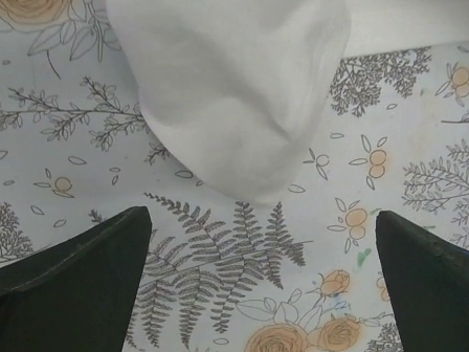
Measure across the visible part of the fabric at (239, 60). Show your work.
Real size ≈ 9.2 cm
Edges: (129, 60), (338, 60)
Size in pixels = 338 − 129 = 209 px
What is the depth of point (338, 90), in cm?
20.8
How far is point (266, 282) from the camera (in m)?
0.239
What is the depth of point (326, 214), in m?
0.231
